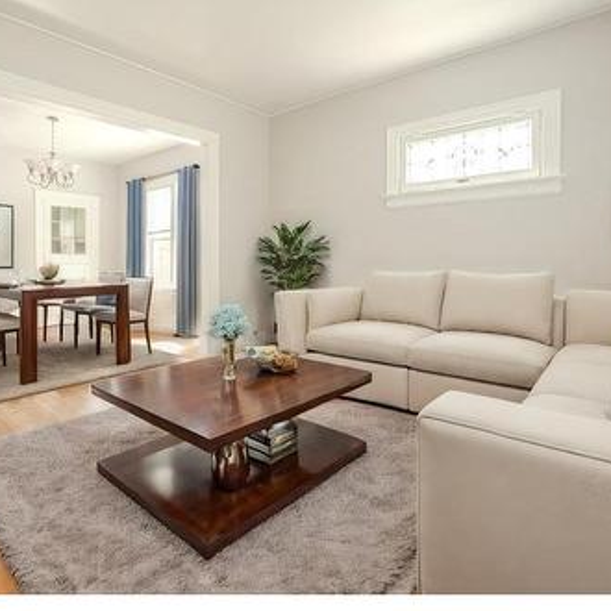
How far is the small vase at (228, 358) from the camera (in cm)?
185.0
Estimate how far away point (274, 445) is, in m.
1.76
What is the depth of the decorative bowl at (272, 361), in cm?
194.1
